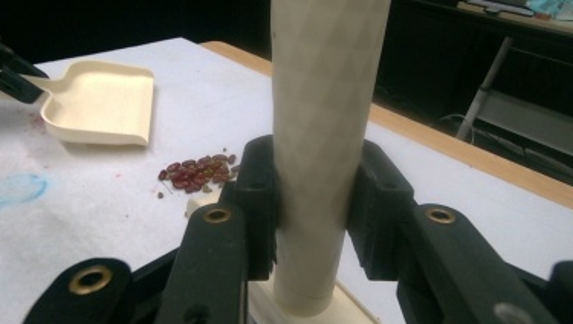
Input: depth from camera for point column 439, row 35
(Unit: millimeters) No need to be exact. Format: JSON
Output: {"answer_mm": 1657}
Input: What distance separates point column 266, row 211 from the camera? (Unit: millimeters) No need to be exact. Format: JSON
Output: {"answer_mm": 77}
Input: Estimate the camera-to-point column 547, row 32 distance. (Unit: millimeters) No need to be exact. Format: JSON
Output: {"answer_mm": 883}
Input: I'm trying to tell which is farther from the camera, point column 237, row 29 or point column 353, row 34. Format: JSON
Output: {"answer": "point column 237, row 29"}
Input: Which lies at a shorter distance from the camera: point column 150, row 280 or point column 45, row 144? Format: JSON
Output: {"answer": "point column 150, row 280"}
